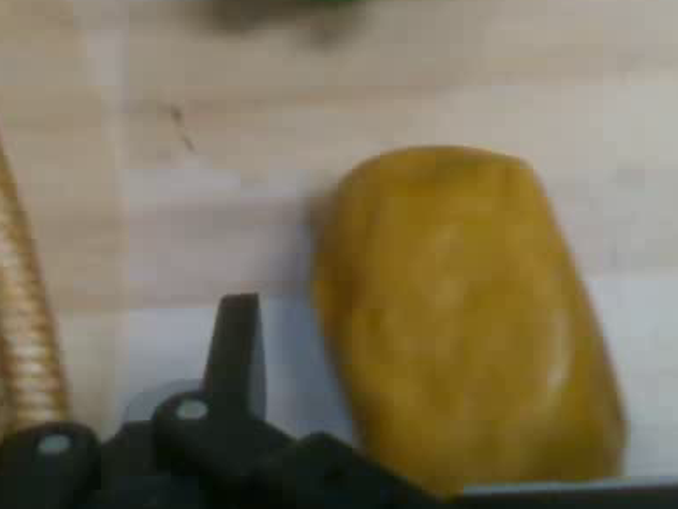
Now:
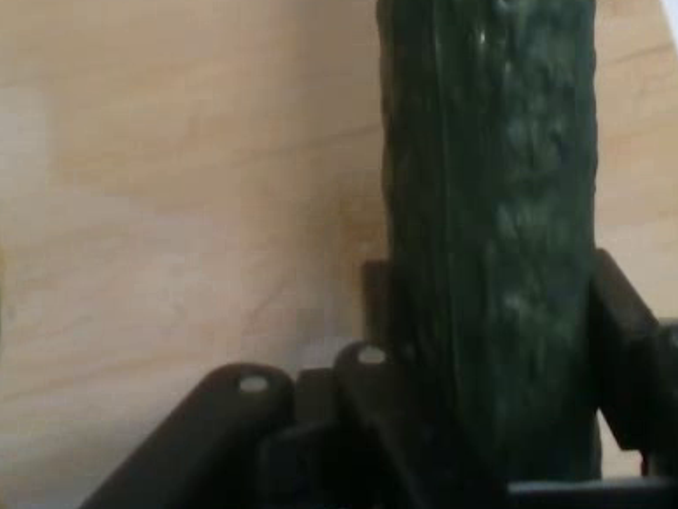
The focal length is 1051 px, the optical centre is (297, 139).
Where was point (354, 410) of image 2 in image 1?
out of view
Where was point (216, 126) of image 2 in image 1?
out of view
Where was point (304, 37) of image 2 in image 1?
out of view
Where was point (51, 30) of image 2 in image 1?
out of view
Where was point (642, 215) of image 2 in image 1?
out of view
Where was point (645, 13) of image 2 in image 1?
out of view
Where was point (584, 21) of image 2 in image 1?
out of view
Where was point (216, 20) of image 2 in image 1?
out of view
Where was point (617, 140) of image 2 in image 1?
out of view
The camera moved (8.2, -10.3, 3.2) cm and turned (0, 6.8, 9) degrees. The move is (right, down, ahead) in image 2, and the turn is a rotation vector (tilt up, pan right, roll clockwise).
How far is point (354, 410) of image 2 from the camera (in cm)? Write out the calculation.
Match in image 1: out of view, so can't triangulate
Estimated depth ≈ 12.4 cm
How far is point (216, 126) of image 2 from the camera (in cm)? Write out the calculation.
Match in image 1: out of view, so can't triangulate
Estimated depth ≈ 25.2 cm
